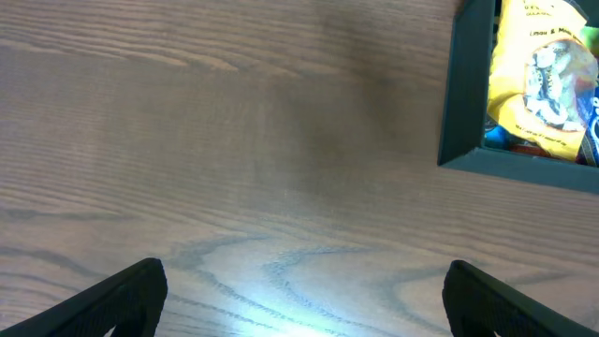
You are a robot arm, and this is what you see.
<question>Looking at the image, how far left or right of the fingertips is the yellow candy packet? Say it as you would aloud.</question>
<answer>Right by twenty-one centimetres</answer>
<question>What's the along-axis gap between the gripper tips and the yellow candy packet? Say it as you would aloud.</question>
<answer>Twenty centimetres</answer>
<question>vertical gripper-frame offset to the yellow candy packet? Say it as you would aloud.</question>
<answer>Up by four centimetres</answer>
